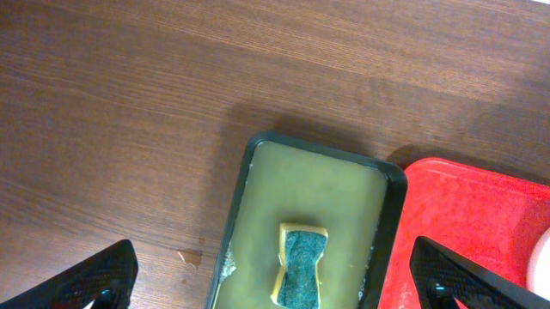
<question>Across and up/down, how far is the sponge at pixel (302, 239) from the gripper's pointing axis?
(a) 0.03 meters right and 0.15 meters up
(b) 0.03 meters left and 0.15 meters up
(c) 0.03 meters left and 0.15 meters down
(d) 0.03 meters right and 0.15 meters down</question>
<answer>d</answer>
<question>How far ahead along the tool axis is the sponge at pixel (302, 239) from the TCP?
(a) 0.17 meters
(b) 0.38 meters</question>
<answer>a</answer>
